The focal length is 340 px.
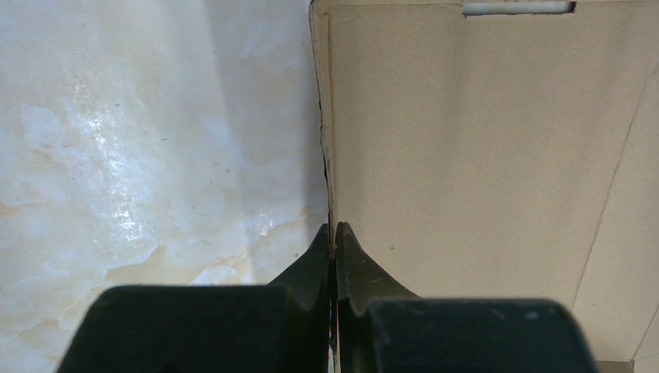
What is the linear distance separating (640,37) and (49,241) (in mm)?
286

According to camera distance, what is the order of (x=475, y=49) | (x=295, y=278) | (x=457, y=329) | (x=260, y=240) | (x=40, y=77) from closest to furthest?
(x=457, y=329) → (x=295, y=278) → (x=40, y=77) → (x=475, y=49) → (x=260, y=240)

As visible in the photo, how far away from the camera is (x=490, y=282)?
0.679ft

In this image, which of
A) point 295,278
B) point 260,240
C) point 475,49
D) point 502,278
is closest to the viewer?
point 295,278

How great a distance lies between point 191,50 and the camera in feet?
0.433

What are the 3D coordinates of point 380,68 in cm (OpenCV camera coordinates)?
(2.2, -5.2, 14.9)

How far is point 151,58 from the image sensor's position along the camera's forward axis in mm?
130

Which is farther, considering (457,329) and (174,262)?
(174,262)

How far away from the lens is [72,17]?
12.0 cm

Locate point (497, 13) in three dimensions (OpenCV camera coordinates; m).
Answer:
(0.074, -0.076, 0.146)

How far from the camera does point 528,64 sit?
0.515ft

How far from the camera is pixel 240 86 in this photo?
5.55 inches

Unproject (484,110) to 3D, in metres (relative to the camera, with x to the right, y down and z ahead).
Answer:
(0.075, -0.037, 0.163)

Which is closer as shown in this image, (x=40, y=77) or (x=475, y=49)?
(x=40, y=77)

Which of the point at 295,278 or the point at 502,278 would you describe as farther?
the point at 502,278

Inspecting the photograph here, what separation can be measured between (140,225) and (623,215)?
0.870ft

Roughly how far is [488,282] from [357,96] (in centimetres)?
14.2

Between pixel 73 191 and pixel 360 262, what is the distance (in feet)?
0.413

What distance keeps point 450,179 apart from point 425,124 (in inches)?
1.32

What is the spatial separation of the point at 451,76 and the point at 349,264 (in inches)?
4.13

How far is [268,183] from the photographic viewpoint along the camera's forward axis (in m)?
0.160

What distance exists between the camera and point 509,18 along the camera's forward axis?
147 millimetres

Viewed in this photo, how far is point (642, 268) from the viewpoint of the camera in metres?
0.213
